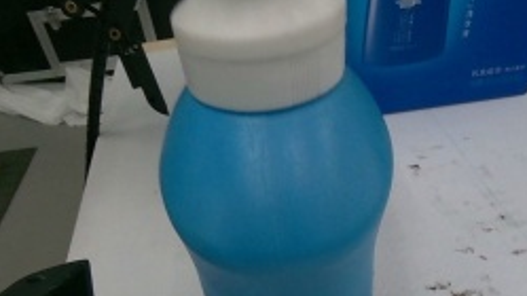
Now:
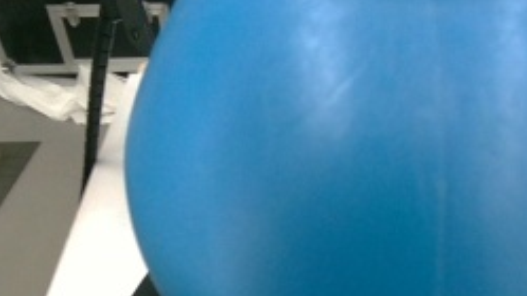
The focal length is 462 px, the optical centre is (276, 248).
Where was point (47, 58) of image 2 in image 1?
[33, 64]
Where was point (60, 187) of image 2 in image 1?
[61, 188]
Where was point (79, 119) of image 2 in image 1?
[72, 121]
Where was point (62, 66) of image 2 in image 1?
[49, 71]
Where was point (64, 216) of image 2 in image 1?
[69, 215]
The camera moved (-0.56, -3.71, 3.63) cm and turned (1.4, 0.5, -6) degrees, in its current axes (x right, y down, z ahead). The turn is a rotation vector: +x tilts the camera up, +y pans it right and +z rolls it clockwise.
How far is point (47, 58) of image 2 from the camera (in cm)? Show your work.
In image 1: (33, 64)
Lens distortion: small
Corrected for the turn = (33, 64) rotated by (-1.4, -0.5, 6) degrees = (50, 52)
Shift in y = 52 - 58 = -6 px, too small to triangulate
Depth by eye ≈ 174.8 cm
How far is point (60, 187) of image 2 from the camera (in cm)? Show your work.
In image 1: (61, 188)
Lens distortion: small
Corrected for the turn = (61, 188) rotated by (-1.4, -0.5, 6) degrees = (64, 177)
Shift in y = 177 - 187 = -10 px
Pixels from centre = 177 - 248 = -71 px
Depth = (focal length × move down - pixels from centre × move ahead) / shift = (462 × (-3.71) - (-71) × 3.63) / (-10) = (-1714.02 - (-257.73)) / (-10) = -1456.29 / (-10) = 145.6 cm
